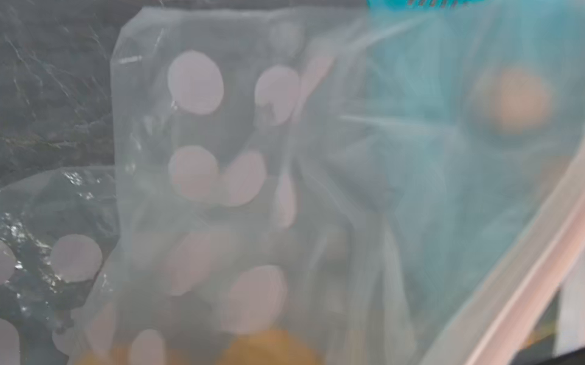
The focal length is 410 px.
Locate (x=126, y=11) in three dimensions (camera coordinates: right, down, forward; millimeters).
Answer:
(-114, -116, 361)

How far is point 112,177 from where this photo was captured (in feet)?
0.99

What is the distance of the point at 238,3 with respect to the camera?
0.39 meters

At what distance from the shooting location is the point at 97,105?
0.32 metres

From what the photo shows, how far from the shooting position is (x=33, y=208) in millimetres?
285

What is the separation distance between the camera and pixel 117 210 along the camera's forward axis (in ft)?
0.96

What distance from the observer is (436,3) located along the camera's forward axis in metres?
0.32

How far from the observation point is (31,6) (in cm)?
34.5

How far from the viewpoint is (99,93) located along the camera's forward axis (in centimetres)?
32.9

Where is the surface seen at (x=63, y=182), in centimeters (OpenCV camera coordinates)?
(-13.2, 0.3, 29.6)

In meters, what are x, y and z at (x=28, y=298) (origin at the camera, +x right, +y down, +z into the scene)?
(-0.137, 0.061, 0.262)

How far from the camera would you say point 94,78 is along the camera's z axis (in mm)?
332
